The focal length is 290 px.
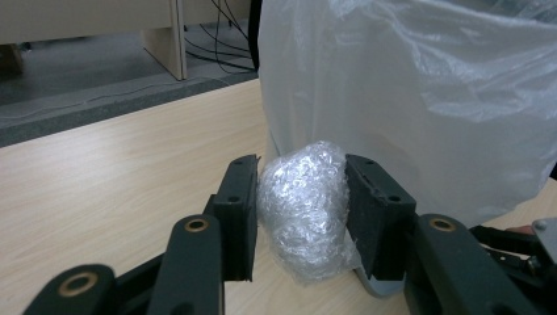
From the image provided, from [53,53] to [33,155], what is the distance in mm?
1911

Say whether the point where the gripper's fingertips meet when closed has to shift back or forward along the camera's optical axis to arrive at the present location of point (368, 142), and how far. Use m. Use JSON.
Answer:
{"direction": "forward", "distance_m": 0.055}

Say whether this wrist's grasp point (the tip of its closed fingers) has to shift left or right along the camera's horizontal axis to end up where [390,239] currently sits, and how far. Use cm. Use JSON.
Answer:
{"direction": "right", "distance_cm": 2.0}

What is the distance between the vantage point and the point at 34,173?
319 millimetres

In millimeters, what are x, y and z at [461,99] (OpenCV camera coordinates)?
(82, -26, 127)

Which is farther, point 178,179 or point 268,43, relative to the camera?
point 178,179

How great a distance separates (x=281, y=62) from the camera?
192 mm

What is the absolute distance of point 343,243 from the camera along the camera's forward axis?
93 mm

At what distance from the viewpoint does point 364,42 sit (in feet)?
0.447

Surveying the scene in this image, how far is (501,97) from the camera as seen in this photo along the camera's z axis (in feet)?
0.411

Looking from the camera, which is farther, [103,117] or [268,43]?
[103,117]

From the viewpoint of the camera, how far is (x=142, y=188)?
326mm

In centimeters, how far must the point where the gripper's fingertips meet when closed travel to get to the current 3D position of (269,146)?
19.0

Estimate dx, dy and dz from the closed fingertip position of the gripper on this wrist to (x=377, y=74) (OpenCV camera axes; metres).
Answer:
(0.039, -0.048, 0.026)

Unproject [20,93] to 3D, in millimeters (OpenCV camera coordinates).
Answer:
(-1301, -322, 1425)

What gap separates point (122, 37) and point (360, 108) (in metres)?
2.379

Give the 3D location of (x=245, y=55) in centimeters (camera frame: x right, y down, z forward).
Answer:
(-24.2, -73.2, 204.2)

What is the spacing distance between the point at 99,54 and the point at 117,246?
6.551ft

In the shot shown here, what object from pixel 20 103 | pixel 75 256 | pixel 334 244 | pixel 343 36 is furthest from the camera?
pixel 20 103

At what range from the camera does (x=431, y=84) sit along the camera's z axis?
12.7 cm

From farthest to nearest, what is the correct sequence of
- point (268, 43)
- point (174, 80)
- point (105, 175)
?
point (174, 80)
point (105, 175)
point (268, 43)

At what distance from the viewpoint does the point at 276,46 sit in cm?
19.4

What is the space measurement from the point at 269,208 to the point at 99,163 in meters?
0.329

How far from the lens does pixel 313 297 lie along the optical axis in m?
0.264

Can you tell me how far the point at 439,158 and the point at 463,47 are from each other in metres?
0.057

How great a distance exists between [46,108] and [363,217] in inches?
68.86
